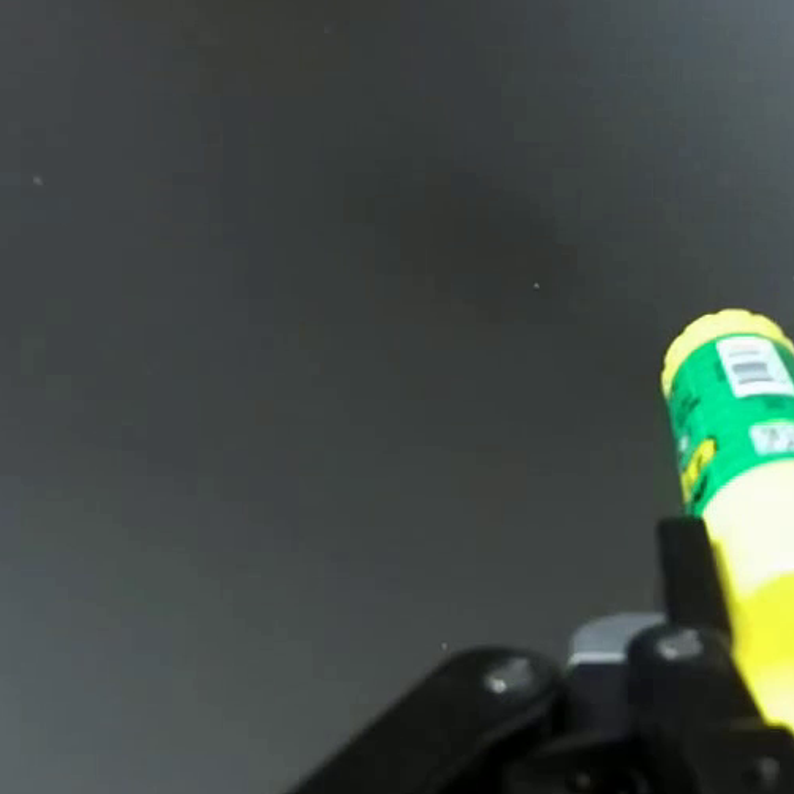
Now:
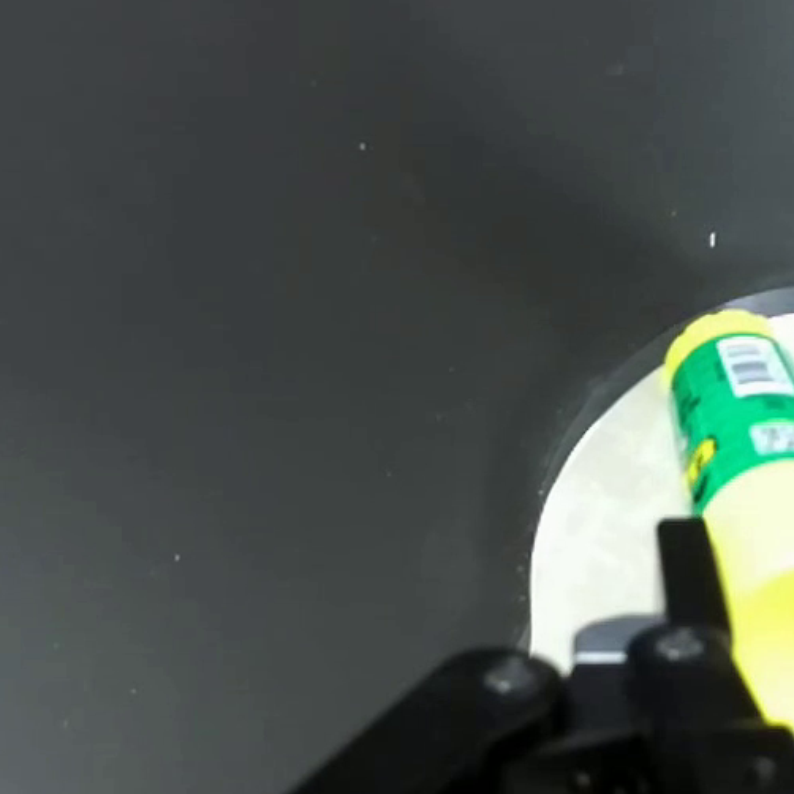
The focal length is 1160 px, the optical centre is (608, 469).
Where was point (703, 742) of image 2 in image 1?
on the gripper
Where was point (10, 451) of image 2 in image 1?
[292, 583]
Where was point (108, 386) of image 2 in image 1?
[361, 515]
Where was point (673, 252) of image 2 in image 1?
out of view
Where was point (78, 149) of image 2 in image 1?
[311, 333]
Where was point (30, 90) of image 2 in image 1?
[269, 297]
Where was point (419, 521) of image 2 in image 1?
[628, 574]
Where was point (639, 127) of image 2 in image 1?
[747, 213]
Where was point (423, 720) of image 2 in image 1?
on the gripper
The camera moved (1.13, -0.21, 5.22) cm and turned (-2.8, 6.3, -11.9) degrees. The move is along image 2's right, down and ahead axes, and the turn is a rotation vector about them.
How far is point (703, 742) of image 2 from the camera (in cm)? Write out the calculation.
Match in image 1: it moves with the camera, so can't triangulate
Estimated depth ≈ 10.2 cm
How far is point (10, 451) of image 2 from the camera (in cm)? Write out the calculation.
Match in image 1: (292, 583)
Lens distortion: small
Corrected for the turn = (292, 583) rotated by (2.8, -6.3, 11.9) degrees = (140, 446)
Disparity in x = 140 - 10 = 130 px
Pixels from centre = 140 - 608 = -468 px
Depth = (focal length * move right - pixels from centre * move ahead) / disparity = (1160 * 1.13 - (-468) * 5.22) / 130 = (1310.8 - (-2442.96)) / 130 = 3753.76 / 130 = 28.9 cm
